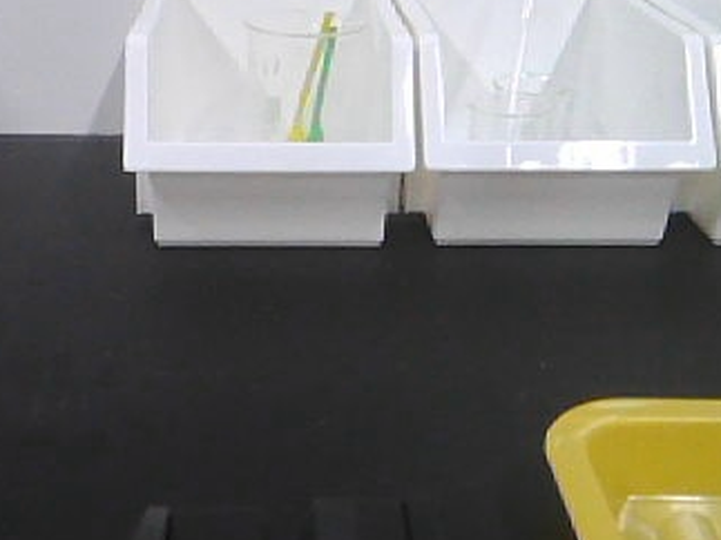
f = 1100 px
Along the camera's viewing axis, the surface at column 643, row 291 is 23.2 in out.
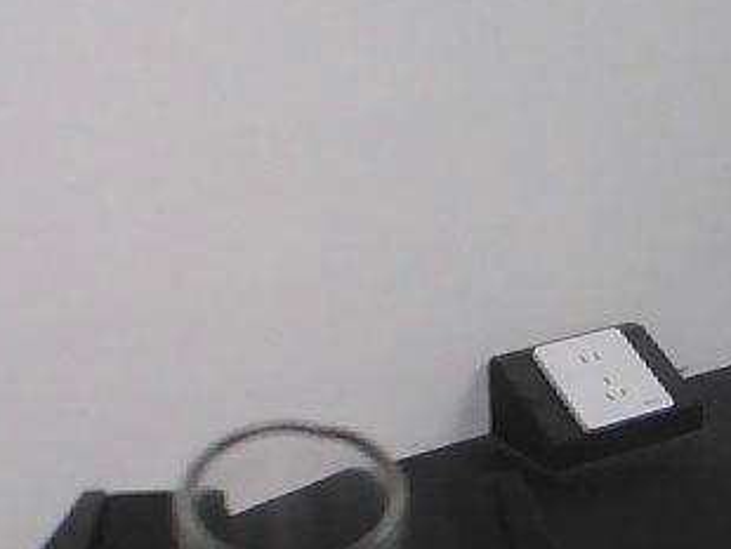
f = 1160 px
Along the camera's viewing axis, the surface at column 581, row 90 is 37.3 in out.
